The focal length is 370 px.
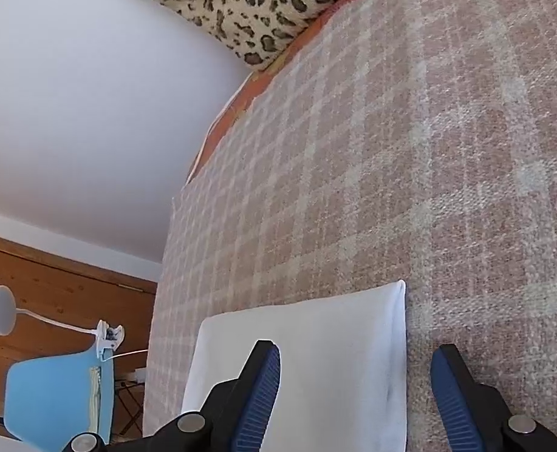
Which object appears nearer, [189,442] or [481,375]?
[189,442]

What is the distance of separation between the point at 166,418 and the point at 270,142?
0.348m

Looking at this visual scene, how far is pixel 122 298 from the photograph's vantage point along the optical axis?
1.703 m

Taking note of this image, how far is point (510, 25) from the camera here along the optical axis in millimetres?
120

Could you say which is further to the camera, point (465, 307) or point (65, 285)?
point (65, 285)

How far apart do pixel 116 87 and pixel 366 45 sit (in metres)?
0.584

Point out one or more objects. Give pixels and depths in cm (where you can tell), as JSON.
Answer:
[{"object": "blue chair", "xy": [58, 402], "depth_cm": 96.7}, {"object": "white cloth", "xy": [313, 420], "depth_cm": 14.9}, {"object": "white lamp", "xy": [0, 311]}]

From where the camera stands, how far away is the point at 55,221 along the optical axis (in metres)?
1.436

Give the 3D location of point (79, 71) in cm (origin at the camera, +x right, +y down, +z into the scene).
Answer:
(-39.7, -29.7, 60.8)

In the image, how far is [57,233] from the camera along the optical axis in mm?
1580

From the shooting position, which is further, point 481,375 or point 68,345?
point 68,345

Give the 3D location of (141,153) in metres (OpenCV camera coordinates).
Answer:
(-0.344, -0.180, 0.880)

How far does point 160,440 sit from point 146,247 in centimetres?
167.5

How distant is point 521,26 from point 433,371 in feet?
0.460

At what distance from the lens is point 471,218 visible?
117 mm

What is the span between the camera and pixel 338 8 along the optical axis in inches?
12.07

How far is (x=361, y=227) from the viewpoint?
17.1 cm

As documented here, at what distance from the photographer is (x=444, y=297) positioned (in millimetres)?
117
